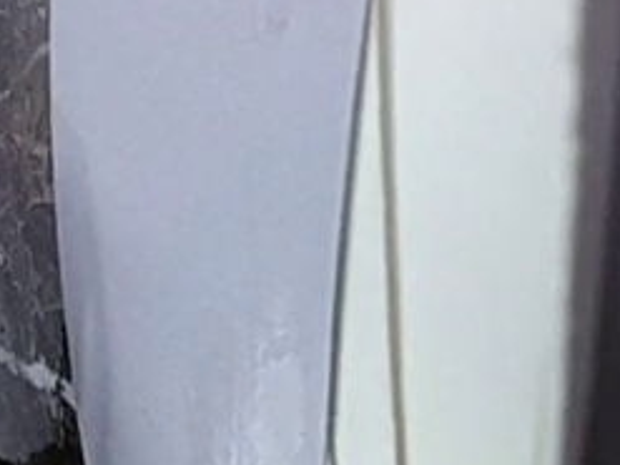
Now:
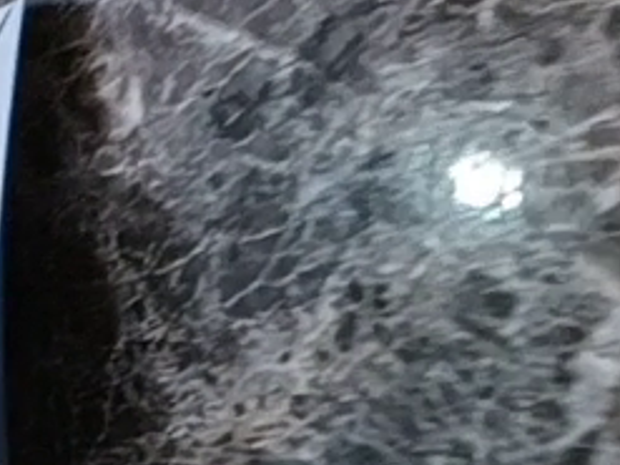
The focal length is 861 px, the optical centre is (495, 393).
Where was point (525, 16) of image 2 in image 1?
out of view
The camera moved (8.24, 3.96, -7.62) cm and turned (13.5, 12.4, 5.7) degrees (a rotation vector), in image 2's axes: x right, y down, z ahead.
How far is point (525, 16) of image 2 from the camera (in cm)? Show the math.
In image 1: out of view, so can't triangulate
Depth ≈ 10.0 cm
